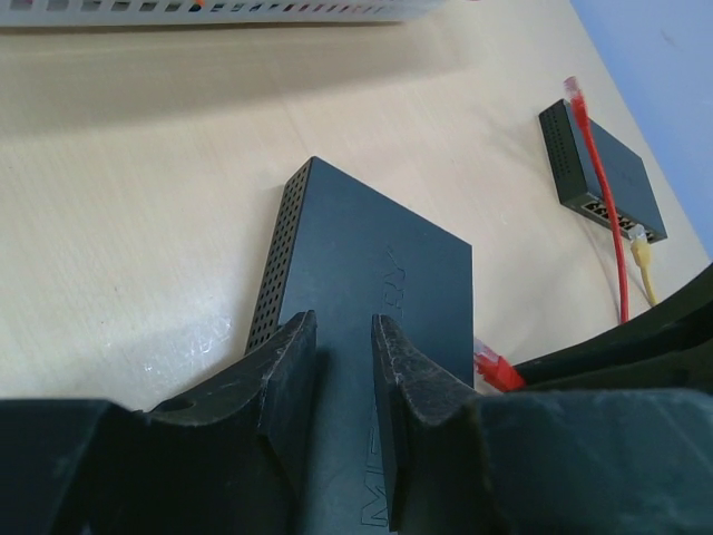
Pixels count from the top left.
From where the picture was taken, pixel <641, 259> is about 39.0 centimeters away.
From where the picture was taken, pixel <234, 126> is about 19.4 centimeters away.
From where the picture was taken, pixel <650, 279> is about 44.3 centimeters away.
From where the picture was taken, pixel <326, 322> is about 15.8 centimeters away.
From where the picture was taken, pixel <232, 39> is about 21.0 centimeters away.
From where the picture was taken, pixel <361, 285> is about 17.4 centimeters away.
